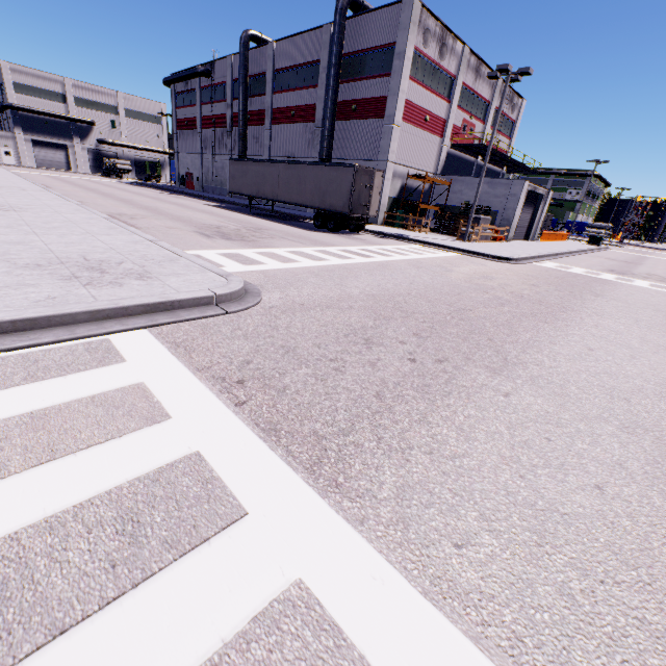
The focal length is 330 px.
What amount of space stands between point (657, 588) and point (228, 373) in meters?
4.27

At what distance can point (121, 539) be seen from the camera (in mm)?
2189

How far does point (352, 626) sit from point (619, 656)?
1.56 metres

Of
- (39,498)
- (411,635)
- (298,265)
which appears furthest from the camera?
(298,265)

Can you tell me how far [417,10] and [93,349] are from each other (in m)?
30.8

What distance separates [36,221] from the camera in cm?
1089

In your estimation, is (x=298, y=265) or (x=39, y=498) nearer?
(x=39, y=498)

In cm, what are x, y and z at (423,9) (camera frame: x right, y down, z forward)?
(642, -2303, 2373)

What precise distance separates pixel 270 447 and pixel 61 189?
32888 mm

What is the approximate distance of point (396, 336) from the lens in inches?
240

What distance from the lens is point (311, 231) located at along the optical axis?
20.3 meters

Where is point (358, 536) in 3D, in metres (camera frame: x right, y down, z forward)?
(0.18, 1.47, 2.41)

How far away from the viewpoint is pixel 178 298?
5746mm

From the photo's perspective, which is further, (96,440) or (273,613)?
(96,440)

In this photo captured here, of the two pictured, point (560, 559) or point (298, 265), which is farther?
point (298, 265)

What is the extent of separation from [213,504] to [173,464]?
1.85 ft

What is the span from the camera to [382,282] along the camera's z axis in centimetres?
998

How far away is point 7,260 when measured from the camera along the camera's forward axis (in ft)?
21.6

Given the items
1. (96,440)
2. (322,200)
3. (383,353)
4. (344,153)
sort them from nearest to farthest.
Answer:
1. (96,440)
2. (383,353)
3. (322,200)
4. (344,153)

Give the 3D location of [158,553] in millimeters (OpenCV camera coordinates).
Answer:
(-1120, 1415, 2141)

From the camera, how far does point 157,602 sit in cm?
190

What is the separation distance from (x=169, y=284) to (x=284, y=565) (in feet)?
18.6

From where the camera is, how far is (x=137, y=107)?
66.4 metres
